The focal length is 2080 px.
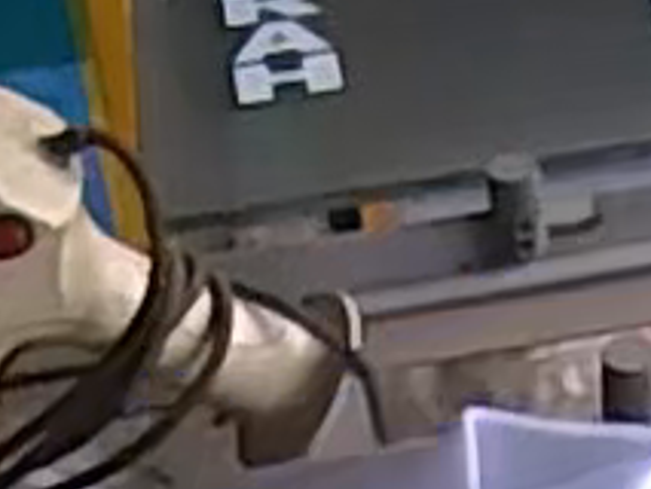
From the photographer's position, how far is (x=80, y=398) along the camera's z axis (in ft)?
2.999

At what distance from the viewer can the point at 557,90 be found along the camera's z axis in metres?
1.193

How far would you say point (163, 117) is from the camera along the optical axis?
1.222 meters

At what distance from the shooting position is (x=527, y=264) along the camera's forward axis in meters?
1.010

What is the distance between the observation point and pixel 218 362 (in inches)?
36.09

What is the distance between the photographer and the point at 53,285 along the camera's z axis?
876 millimetres

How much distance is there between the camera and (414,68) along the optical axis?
48.65 inches

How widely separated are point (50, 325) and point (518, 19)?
1.581 ft

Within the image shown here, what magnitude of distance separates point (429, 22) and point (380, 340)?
1.152ft

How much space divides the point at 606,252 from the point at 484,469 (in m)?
0.619

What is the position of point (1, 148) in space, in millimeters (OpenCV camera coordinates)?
(-132, -40, 861)

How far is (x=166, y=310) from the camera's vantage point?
905 mm

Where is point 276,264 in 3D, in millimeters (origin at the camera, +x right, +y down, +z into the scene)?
(-23, 10, 1008)

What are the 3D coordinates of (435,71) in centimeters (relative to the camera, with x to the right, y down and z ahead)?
(6.5, -10.2, 123.0)

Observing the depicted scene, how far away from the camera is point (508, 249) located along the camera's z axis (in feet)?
3.308
